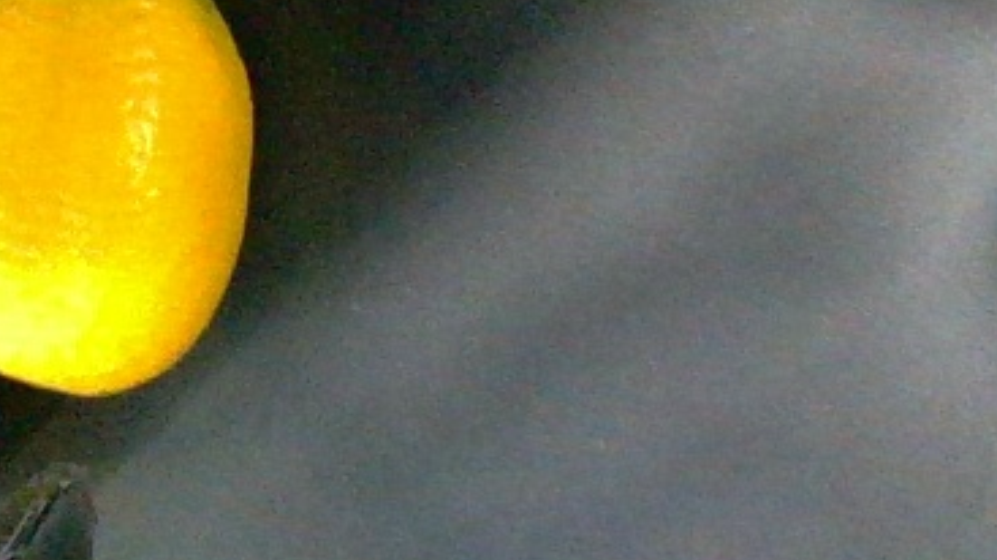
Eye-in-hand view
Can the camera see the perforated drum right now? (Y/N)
N.
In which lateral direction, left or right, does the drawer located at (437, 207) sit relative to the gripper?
This photo doesn't show any drawer.
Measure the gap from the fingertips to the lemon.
About 0.103 meters from the lemon.
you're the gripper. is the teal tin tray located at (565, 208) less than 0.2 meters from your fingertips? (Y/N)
I'd need a view that shows the teal tin tray, and this one doesn't.
